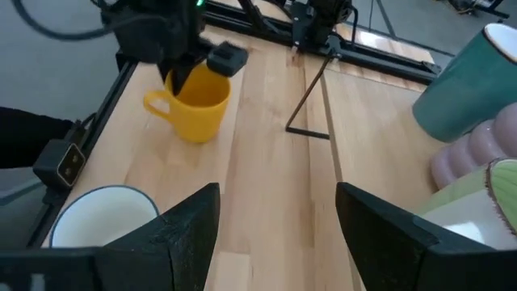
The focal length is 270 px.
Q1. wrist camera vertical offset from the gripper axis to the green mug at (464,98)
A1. Up 4 mm

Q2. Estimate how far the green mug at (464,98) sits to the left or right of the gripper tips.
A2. Right 228 mm

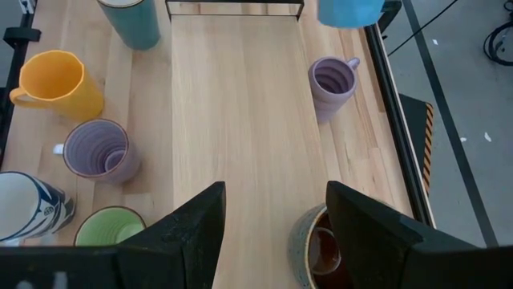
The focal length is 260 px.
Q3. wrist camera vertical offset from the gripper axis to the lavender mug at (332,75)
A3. Up 11 mm

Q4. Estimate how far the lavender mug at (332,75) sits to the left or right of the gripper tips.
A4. Right 129 mm

